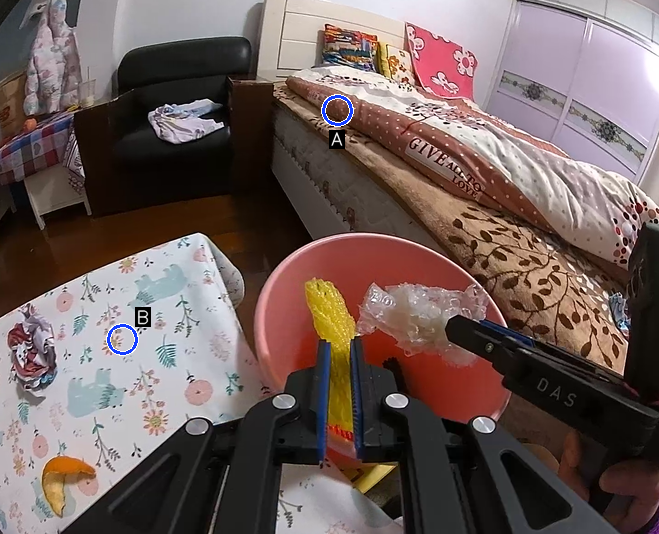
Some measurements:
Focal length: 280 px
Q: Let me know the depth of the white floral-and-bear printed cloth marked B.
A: ~193 millimetres
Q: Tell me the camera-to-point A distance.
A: ~752 millimetres
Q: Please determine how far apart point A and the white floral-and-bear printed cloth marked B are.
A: ~796 millimetres
